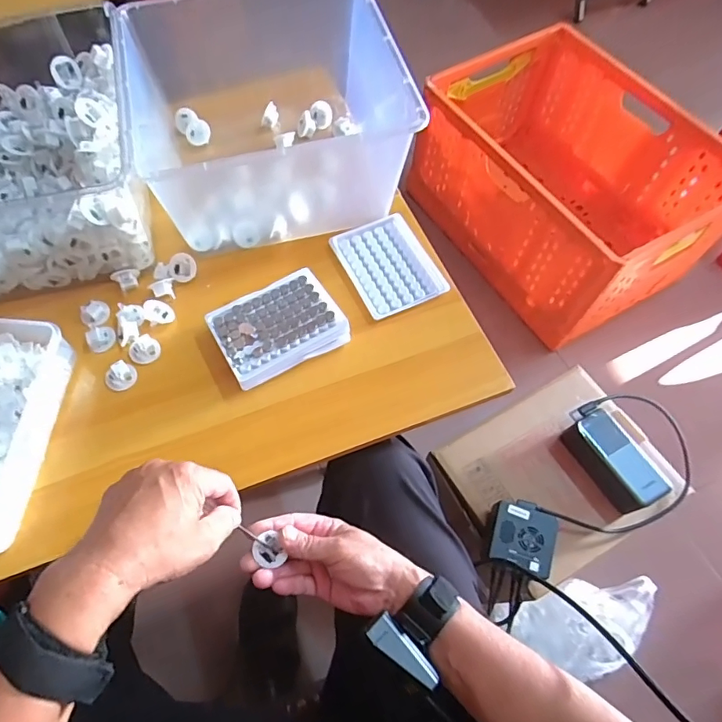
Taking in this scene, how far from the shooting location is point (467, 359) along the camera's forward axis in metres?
0.55

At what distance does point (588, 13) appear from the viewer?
1517 millimetres

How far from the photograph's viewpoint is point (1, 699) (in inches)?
9.02

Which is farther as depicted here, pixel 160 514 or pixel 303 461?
pixel 303 461

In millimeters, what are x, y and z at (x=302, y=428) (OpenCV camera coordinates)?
(-67, 78, 535)

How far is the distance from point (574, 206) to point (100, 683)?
131.4 centimetres

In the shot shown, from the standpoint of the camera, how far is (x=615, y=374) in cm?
105.3

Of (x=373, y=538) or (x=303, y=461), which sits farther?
(x=303, y=461)

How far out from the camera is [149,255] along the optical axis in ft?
1.83

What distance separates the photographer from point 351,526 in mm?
455

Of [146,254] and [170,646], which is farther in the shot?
[170,646]

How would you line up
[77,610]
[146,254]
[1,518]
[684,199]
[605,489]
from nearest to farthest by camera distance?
[77,610]
[1,518]
[146,254]
[605,489]
[684,199]

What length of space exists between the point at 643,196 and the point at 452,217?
400mm

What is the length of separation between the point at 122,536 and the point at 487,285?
1.01 m

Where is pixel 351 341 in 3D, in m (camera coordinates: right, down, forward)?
(-0.012, -0.020, 0.550)

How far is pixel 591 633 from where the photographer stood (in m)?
0.79

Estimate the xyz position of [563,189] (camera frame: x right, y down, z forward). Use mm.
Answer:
(490, -412, 1260)

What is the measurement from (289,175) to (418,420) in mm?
352

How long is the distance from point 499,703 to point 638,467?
373 millimetres

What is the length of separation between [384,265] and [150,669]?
2.541 ft

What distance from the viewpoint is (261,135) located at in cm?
68.8

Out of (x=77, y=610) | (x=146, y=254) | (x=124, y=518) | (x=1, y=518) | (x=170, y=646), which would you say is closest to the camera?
(x=77, y=610)

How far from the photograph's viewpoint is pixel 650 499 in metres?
0.60
